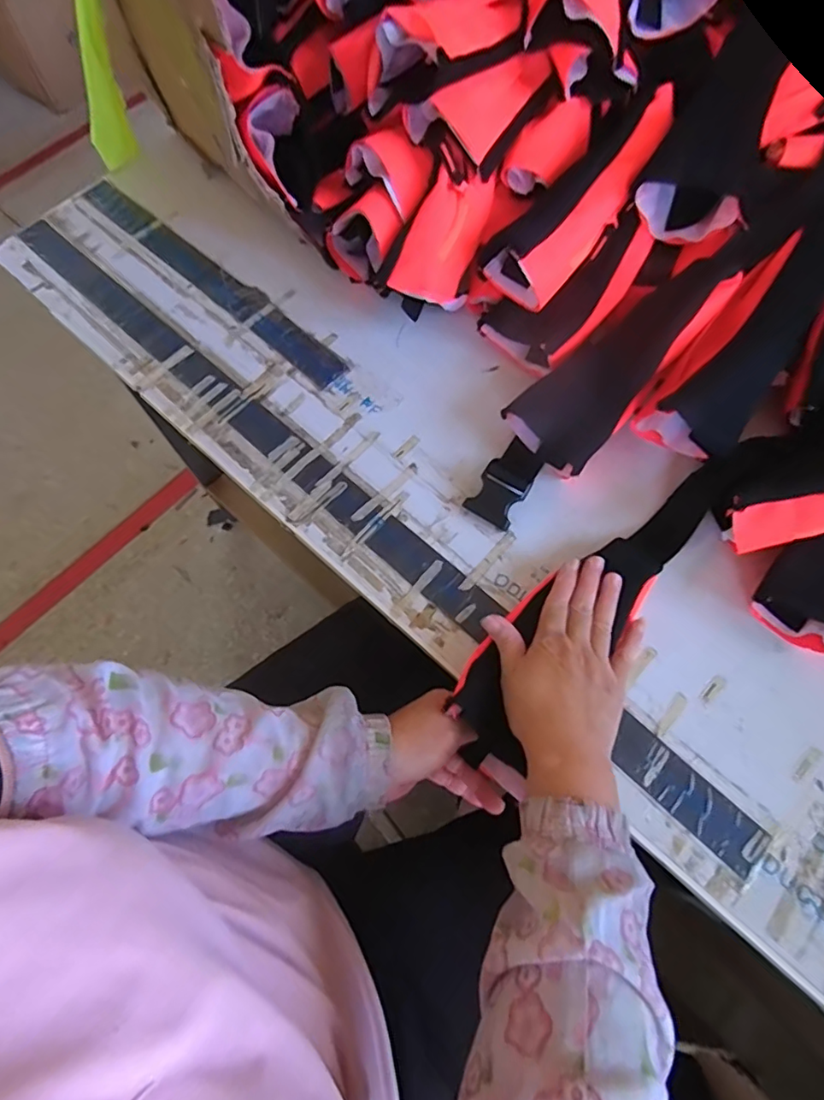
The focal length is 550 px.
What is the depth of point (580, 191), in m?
0.48
